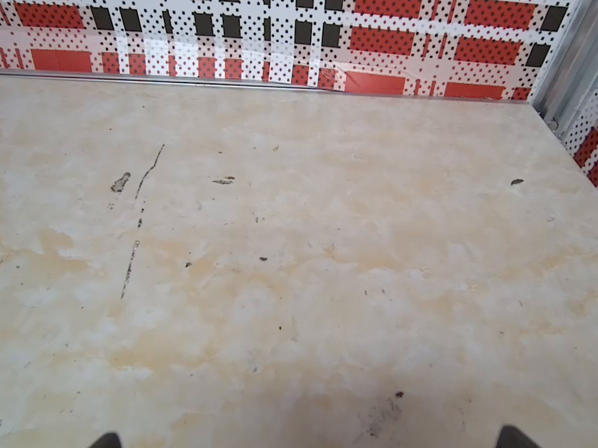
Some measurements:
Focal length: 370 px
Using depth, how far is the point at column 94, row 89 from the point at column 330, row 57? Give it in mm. I get 247 millimetres.
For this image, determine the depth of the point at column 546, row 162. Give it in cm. About 32.3 centimetres from the camera.
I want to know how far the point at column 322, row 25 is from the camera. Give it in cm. I'd say 40.8 centimetres.
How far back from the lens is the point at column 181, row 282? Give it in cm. Depth: 22.2 centimetres.
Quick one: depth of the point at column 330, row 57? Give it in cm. Maybe 42.6 centimetres.
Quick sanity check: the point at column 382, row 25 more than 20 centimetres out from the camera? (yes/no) yes
